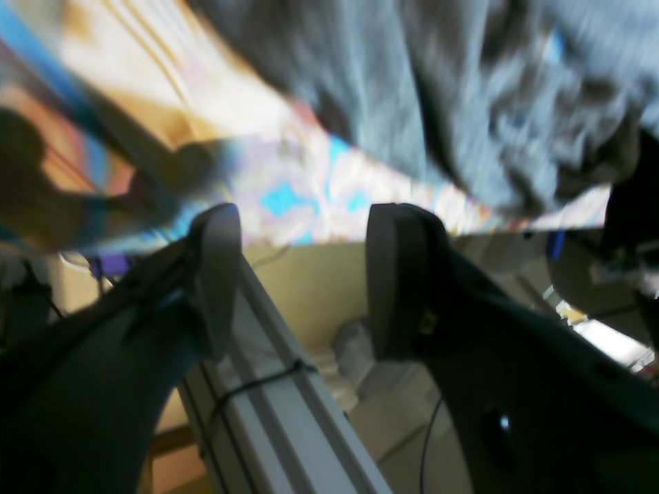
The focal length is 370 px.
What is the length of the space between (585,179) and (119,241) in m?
0.276

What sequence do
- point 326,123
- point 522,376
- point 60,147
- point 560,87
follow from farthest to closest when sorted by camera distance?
point 560,87 > point 326,123 > point 60,147 > point 522,376

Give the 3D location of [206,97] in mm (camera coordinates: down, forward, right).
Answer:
(-43, 107, -36)

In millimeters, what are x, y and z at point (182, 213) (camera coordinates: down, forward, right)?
(-12, 127, -51)

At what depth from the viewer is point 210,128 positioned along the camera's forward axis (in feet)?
0.374

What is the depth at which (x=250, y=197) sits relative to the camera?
14.0 cm

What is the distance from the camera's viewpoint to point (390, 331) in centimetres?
9.1

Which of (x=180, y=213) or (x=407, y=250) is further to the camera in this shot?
(x=180, y=213)

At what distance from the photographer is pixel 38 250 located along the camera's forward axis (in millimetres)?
105

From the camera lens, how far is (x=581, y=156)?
0.780 feet

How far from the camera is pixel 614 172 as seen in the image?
9.82 inches

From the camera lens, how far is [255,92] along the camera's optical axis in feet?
0.375

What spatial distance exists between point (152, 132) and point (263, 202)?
0.166ft

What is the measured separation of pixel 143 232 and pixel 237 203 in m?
0.034

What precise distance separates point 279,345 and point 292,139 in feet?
0.487

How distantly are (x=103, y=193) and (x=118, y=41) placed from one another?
42 mm

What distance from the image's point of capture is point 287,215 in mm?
157

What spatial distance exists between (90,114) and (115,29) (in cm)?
2.2

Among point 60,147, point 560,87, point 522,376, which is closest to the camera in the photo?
point 522,376

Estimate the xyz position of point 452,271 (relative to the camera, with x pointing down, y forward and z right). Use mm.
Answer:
(5, 83, 27)

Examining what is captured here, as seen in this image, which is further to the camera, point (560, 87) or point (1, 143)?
point (560, 87)

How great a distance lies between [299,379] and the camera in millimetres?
228

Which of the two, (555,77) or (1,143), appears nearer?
(1,143)
